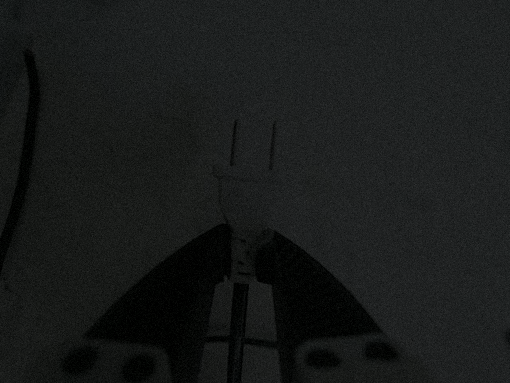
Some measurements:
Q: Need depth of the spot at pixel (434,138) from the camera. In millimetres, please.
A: 165 mm
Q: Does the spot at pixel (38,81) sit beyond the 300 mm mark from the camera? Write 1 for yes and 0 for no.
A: 0
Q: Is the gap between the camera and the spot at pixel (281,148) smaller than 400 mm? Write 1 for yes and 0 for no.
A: 1
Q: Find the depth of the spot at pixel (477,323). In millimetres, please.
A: 194 mm
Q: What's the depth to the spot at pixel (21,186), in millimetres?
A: 189 mm
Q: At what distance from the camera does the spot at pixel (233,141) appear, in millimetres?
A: 168 mm
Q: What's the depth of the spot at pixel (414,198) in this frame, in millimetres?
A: 175 mm
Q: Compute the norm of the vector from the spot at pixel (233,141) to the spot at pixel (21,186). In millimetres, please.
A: 116 mm
